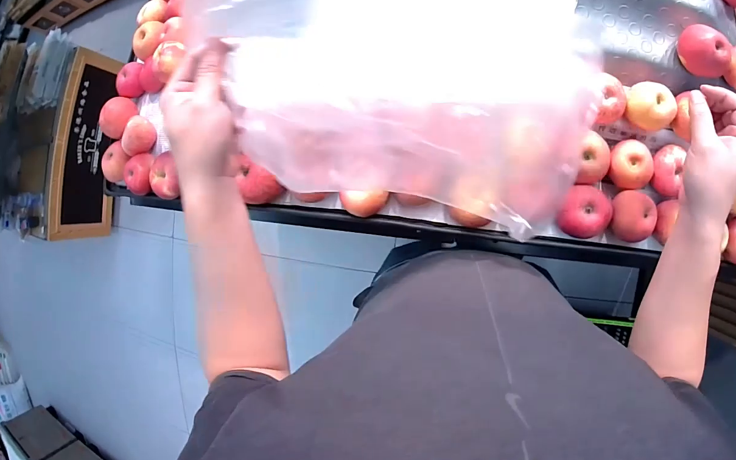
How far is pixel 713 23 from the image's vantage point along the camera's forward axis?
333mm

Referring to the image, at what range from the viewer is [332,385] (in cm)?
22.8

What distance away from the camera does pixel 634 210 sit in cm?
43.5

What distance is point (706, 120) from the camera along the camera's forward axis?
0.729ft

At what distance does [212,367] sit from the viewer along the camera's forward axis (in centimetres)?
35.2

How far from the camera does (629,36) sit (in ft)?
1.33

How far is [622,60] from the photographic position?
0.42m

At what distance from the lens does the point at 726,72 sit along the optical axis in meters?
0.33

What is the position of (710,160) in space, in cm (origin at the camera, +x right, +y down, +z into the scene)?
(29.4, -6.6, 21.9)

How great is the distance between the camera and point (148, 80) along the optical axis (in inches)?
24.16

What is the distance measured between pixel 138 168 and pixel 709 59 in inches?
38.64

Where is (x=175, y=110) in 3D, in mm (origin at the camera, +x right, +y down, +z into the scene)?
(-168, -100, 277)

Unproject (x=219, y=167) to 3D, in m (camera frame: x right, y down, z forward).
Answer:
(-0.133, -0.054, 0.310)
